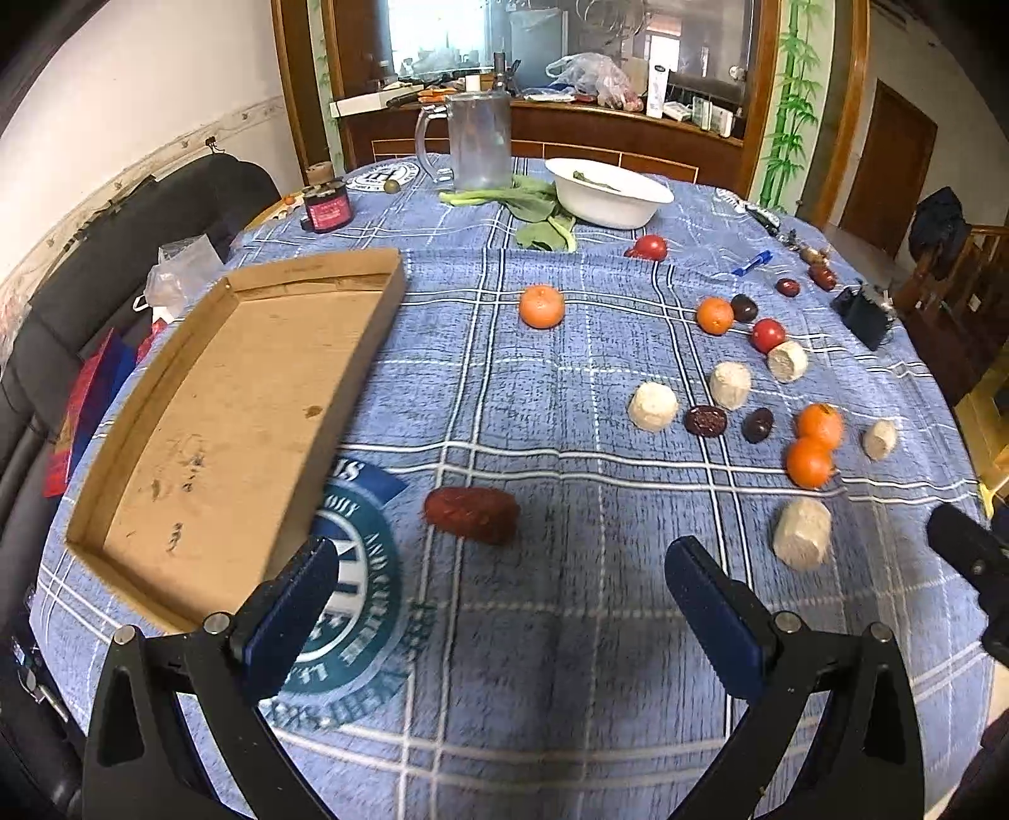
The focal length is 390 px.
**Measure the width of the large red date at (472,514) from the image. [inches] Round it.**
~1 in

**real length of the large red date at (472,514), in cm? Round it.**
~4 cm

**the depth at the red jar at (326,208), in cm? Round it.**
~39 cm

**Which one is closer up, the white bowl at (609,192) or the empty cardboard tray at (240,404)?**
the empty cardboard tray

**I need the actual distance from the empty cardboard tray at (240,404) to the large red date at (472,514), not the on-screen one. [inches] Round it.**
~8 in

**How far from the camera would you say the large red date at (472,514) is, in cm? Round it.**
~17 cm

